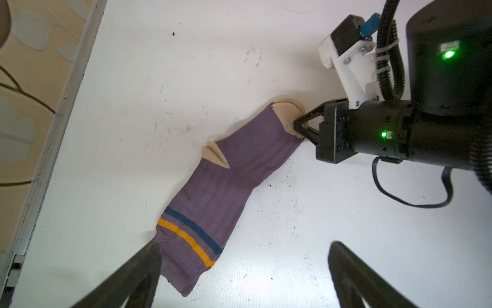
Viewed from the camera, which direction does the purple sock at (228, 176) move if it trades places with the frame rail at (53, 127): left or right?
Left
If the arm must grab whichever item is horizontally nearer the left edge of the image, which does it take, the purple sock at (228, 176) or the frame rail at (53, 127)?
The frame rail
